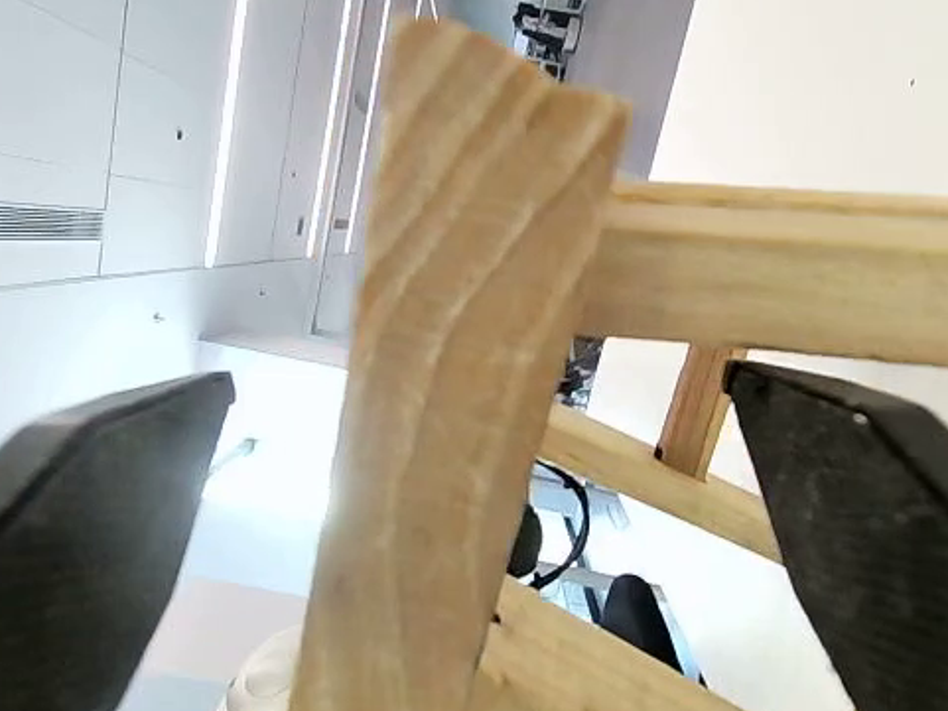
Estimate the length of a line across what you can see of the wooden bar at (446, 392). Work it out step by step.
Actual size ≈ 2.4 cm
Endpoints: (349, 377), (546, 408)
Size in pixels = √((546 − 349)² + (408 − 377)²) = 199 px
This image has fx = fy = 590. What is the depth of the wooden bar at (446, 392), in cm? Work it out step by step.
Distance from the camera = focal length × actual size ÷ size in pixels = 590 × 2.4 ÷ 199 = 7.1 cm
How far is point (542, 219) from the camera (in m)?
0.069
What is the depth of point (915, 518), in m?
0.061
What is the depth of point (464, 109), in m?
0.069
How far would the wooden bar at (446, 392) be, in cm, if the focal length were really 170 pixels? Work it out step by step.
Distance from the camera = focal length × actual size ÷ size in pixels = 170 × 2.4 ÷ 199 = 2.1 cm
